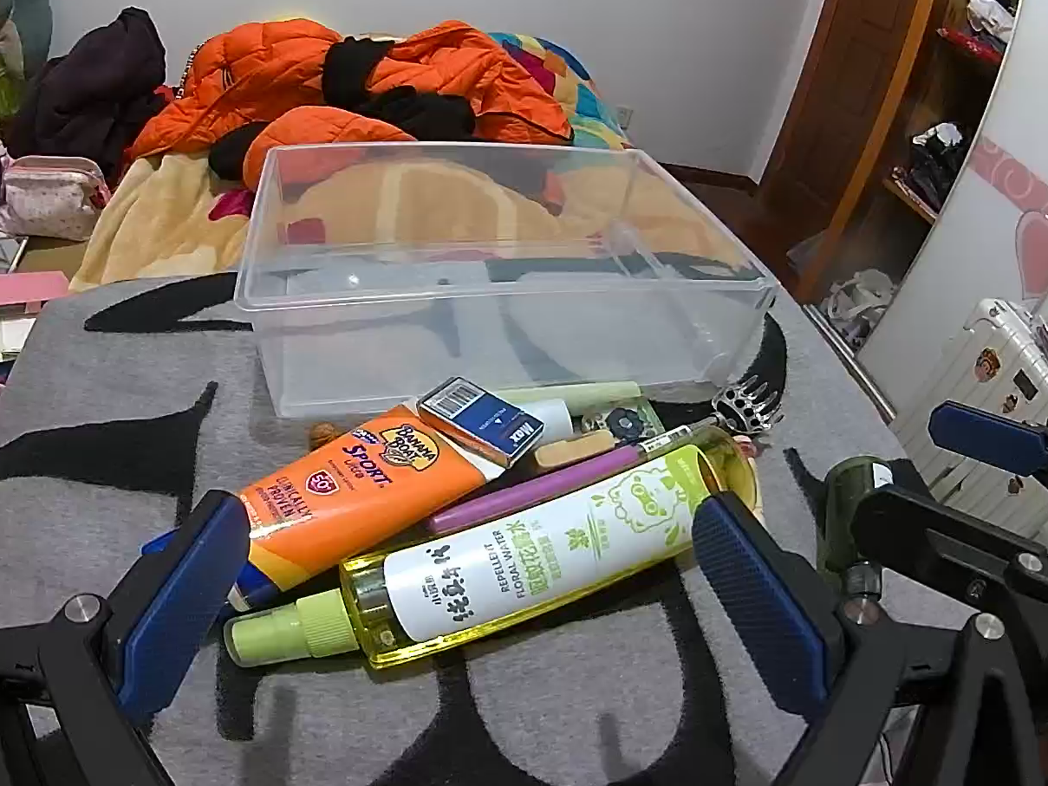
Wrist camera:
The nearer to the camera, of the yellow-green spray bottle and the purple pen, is the yellow-green spray bottle.
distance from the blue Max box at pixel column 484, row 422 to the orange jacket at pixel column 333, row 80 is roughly 65.9 centimeters
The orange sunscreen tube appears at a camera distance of 18.2 centimeters.
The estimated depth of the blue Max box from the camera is 21.8 centimeters.
